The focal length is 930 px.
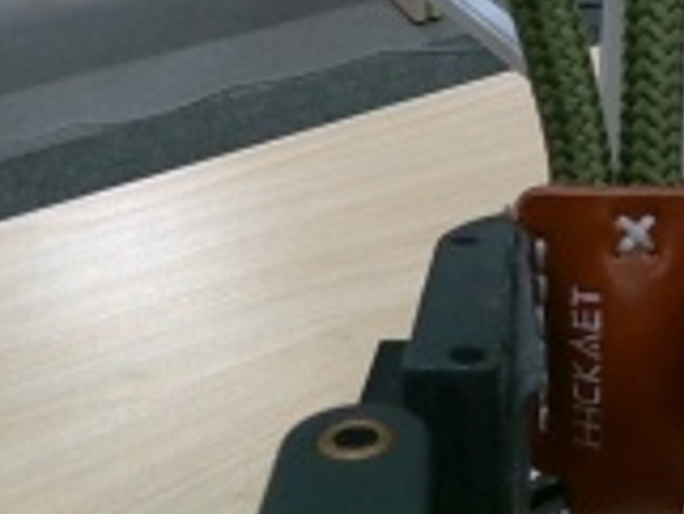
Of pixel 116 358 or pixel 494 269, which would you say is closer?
pixel 494 269

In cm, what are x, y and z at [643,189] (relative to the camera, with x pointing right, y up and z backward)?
(3.0, 0.7, -9.0)

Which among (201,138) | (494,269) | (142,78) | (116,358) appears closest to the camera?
(494,269)

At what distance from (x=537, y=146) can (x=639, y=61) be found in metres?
0.31

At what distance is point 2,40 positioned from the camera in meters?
1.76

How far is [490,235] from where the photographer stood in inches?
3.74

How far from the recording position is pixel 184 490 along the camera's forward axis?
0.949ft

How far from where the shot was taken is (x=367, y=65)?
161.0 cm

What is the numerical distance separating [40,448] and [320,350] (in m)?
0.09

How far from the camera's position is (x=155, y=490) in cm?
29.1

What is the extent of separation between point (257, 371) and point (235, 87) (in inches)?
52.27

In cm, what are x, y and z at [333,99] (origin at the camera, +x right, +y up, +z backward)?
(-0.9, 25.9, -154.9)

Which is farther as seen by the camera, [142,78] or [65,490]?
[142,78]

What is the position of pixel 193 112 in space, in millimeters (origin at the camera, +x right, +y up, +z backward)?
(-227, 232, -1556)

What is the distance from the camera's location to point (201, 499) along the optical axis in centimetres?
28.7

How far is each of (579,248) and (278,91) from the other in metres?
1.51

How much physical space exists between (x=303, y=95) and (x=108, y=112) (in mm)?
304

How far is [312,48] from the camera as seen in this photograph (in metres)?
1.66

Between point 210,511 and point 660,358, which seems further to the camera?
point 210,511

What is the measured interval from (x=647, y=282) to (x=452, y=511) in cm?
3.1

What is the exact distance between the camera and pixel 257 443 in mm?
298

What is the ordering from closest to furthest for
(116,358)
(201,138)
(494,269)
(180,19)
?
(494,269), (116,358), (201,138), (180,19)

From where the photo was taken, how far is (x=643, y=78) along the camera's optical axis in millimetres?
89
